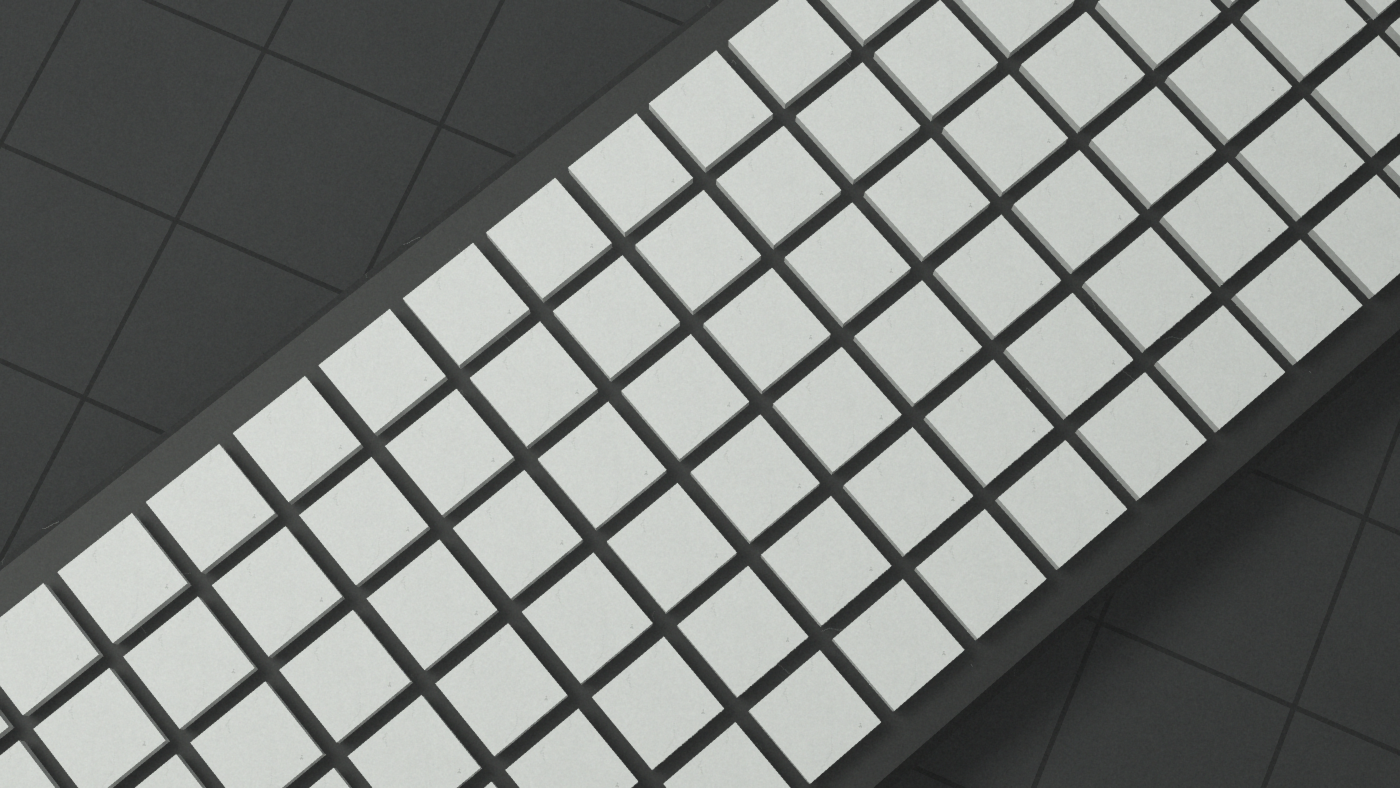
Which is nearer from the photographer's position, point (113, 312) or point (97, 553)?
point (97, 553)

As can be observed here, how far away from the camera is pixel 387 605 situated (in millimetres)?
352

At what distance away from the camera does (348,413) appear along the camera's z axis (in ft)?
1.188

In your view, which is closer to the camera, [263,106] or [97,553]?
[97,553]

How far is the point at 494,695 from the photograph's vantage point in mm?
349

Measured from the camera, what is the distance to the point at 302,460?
0.357 meters

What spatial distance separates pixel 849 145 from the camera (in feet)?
1.214

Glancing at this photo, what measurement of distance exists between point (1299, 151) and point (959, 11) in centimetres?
6.7

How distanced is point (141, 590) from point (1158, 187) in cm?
19.3

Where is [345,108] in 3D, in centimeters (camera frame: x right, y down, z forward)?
(-6.8, -5.4, 38.9)

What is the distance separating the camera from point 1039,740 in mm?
364

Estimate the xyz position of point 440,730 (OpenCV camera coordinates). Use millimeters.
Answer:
(-44, 57, 347)

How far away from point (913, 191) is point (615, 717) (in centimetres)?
10.8

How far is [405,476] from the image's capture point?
360mm

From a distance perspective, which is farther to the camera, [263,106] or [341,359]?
[263,106]

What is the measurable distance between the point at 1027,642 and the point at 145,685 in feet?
0.500

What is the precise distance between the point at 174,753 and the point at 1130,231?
0.192 m

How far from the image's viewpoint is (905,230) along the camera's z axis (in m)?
0.367

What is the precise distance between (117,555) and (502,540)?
0.067m

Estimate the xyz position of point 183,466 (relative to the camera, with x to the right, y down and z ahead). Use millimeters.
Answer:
(-91, 13, 360)

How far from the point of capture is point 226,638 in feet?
1.150
